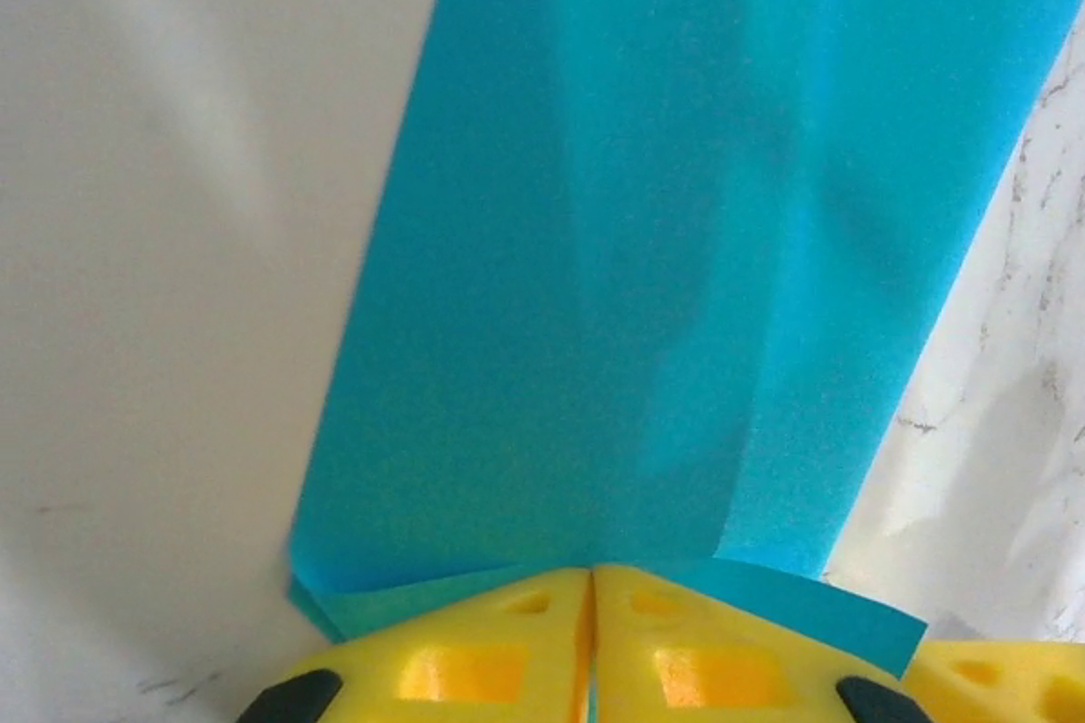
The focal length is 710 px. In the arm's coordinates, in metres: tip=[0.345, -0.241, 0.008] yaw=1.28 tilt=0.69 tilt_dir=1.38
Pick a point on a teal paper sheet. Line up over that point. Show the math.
Teal paper sheet: at (693, 178)
Spot straight below the gripper: (586, 601)
Gap right in the image ≈ 0.013 m
Gap up in the image ≈ 0.055 m
Image right, in the arm's axes = (cos(yaw), sin(yaw)) = (cos(1.28), sin(1.28)) = (0.287, 0.958)
Image up, in the arm's axes = (-sin(yaw), cos(yaw)) = (-0.958, 0.287)
Move = gap right × image right + gap up × image up = 0.013 × (0.287, 0.958) + 0.055 × (-0.958, 0.287) = (-0.049, 0.028) m
Goal = tip + move = (0.345, -0.241) + (-0.049, 0.028) = (0.296, -0.213) m
Distance to move = √((-0.049)² + 0.028²) = 0.056 m
Lined up to begin with (within 0.02 m)? 0.056 ≥ 0.02, so no
